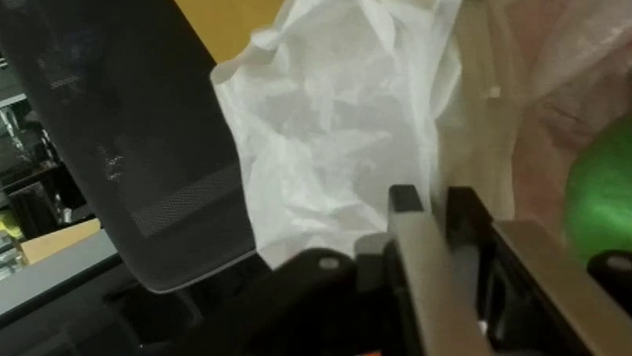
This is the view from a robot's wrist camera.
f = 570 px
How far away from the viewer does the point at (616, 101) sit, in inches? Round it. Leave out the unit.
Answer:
9
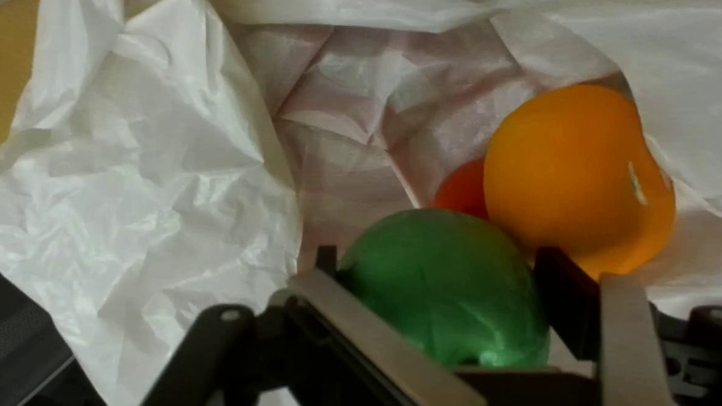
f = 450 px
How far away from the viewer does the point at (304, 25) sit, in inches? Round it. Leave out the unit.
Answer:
8
